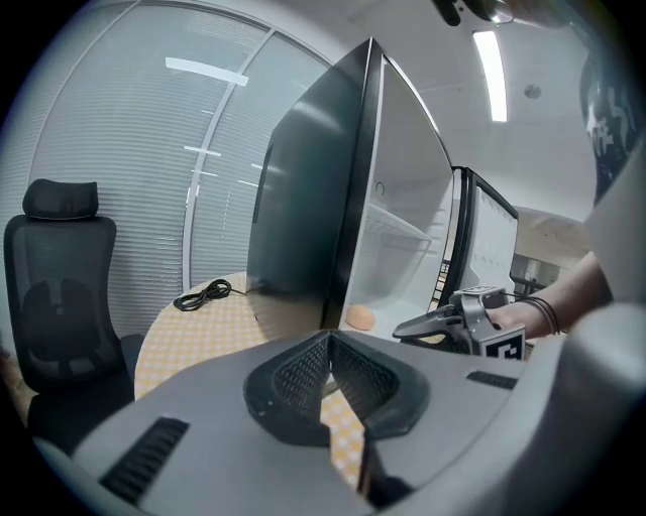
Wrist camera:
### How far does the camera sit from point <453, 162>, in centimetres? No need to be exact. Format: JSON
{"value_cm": 30}

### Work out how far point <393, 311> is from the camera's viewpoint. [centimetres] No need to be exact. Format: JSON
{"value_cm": 37}

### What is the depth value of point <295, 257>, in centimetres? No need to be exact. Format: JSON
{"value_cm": 16}

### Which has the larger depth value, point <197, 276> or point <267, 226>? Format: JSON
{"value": "point <197, 276>"}

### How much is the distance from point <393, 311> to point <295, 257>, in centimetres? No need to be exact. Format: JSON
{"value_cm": 33}

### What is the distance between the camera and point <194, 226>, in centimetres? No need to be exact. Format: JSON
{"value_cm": 58}

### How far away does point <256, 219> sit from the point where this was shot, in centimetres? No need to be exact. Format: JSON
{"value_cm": 32}

